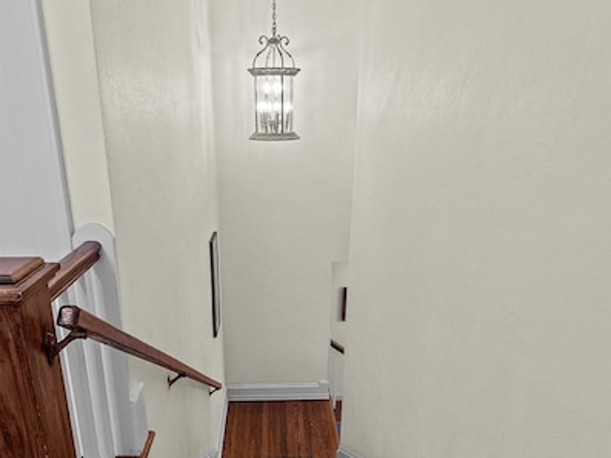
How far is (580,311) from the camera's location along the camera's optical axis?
95 cm

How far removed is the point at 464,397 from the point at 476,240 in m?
0.49

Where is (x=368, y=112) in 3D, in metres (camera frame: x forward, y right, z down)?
(2.86, 0.35, -0.66)

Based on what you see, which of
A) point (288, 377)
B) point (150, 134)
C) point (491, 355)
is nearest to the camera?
point (491, 355)

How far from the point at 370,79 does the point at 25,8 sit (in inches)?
75.1

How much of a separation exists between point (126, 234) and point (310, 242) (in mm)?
3551

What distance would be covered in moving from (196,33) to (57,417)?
301 cm

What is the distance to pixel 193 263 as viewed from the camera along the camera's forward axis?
320 centimetres

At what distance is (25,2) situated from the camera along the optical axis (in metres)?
1.24

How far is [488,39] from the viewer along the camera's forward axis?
52.3 inches

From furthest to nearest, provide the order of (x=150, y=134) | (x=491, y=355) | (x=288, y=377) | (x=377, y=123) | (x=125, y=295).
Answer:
(x=288, y=377), (x=377, y=123), (x=150, y=134), (x=125, y=295), (x=491, y=355)

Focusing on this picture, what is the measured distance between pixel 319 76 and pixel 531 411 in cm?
391

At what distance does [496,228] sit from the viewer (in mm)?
1309

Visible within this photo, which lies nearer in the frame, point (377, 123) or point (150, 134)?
point (150, 134)

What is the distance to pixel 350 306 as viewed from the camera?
3.44 metres

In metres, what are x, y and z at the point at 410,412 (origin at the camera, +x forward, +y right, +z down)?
(2.10, 0.44, 0.78)

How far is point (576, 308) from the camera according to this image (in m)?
0.97

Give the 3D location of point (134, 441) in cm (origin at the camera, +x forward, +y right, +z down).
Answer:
(162, -58, 72)

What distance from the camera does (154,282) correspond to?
2.01m

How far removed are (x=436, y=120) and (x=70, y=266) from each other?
1271 millimetres

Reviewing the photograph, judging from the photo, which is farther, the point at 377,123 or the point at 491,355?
the point at 377,123

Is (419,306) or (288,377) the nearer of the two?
(419,306)

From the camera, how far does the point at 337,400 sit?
6.26 m
